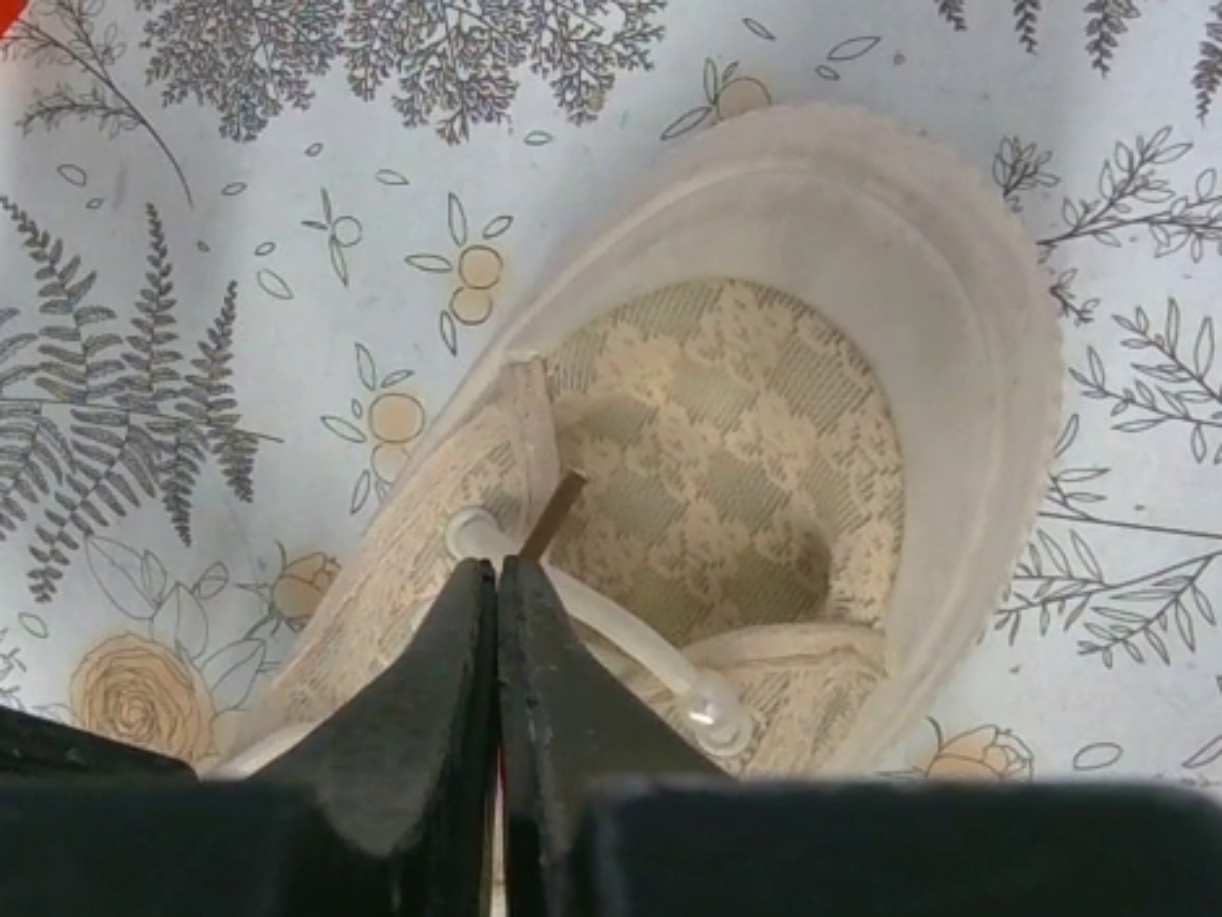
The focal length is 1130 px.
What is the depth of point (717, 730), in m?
0.171
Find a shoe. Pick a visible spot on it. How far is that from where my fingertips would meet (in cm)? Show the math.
Where the fingertips would meet: pixel (499, 587), depth ≈ 14.9 cm
Shoe: pixel (798, 316), depth ≈ 16.7 cm
Ahead = object depth - fingertip depth = 16.7 - 14.9 = 1.8 cm
Right of the fingertips ≈ 4.4 cm
Down from the fingertips ≈ -3.8 cm
Total distance = sqrt(ahead^2 + right^2 + down^2) = sqrt(1.8^2 + 4.4^2 + (-3.8)^2) = 6.1 cm
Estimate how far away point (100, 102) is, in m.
0.261
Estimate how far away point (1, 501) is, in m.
0.277
